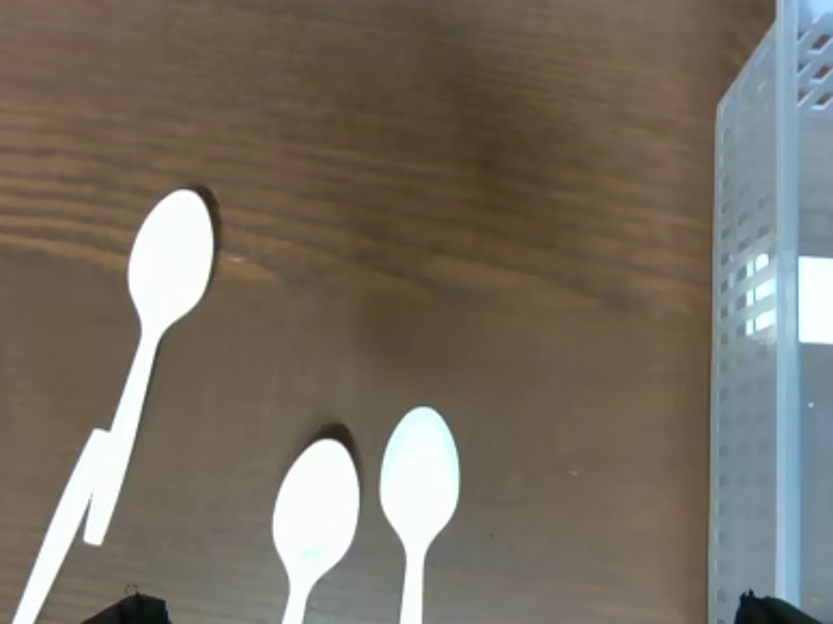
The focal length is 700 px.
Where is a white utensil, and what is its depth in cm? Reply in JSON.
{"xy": [89, 465], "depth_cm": 32.4}
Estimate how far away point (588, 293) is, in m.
0.354
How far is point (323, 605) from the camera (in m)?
0.325
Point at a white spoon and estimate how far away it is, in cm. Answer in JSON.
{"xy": [175, 244], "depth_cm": 33.1}
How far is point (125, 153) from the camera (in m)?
0.343
